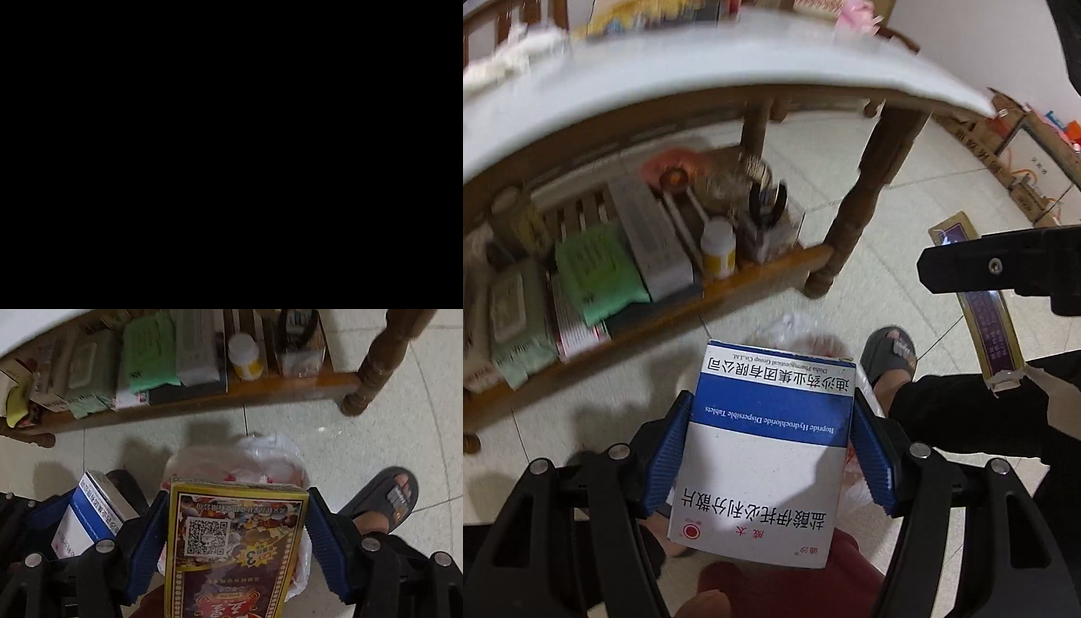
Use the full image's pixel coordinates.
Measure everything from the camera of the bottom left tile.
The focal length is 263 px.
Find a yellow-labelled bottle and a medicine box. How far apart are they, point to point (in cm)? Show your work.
Yellow-labelled bottle: pixel (246, 356), depth ≈ 38.5 cm
Medicine box: pixel (91, 518), depth ≈ 15.3 cm
Difference across the image ≈ 20.5 cm
Depth difference = 38.5 - 15.3 = 23.2 cm
Distance = sqrt(difference across the image^2 + depth difference^2) = sqrt(20.5^2 + 23.2^2) = 31.0 cm
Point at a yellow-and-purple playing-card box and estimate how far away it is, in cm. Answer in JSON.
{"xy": [231, 574], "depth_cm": 10.0}
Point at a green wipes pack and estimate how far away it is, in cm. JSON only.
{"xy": [150, 347], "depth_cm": 43.1}
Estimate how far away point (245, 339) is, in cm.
38.0
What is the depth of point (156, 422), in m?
0.67
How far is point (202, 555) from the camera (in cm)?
9.6
